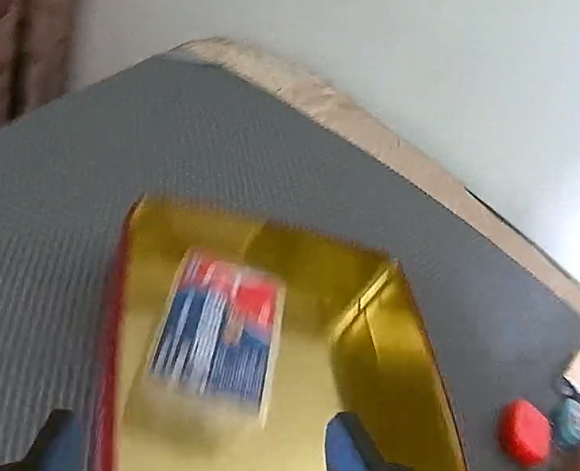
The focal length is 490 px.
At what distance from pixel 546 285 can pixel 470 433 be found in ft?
0.874

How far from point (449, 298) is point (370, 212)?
0.101 metres

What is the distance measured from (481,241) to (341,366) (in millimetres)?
276

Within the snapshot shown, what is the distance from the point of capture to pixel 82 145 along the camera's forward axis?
0.334 metres

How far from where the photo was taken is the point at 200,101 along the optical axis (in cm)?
44.2

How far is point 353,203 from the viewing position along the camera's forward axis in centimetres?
43.0

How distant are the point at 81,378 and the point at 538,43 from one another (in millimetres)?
535

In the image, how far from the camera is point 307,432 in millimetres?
254

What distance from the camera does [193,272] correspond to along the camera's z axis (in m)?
0.245

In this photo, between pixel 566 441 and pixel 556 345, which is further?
pixel 556 345

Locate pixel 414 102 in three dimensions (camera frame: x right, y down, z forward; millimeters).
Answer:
(152, -158, 560)

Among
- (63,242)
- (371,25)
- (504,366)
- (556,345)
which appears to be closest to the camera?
(63,242)

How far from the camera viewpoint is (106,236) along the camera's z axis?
285mm

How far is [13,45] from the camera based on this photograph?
58.0 cm

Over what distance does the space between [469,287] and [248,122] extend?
0.252 metres

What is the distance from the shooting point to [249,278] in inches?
10.15

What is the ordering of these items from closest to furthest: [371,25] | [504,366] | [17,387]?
[17,387]
[504,366]
[371,25]

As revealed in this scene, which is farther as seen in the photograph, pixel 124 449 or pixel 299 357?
pixel 299 357

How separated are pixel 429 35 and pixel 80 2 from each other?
1.638ft

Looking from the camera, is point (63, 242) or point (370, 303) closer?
point (63, 242)

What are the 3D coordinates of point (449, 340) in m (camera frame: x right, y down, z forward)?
(0.127, 0.079, 0.365)

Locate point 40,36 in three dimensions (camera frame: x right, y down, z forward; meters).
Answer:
(-0.346, -0.299, 0.602)

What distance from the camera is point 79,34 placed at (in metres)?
0.668
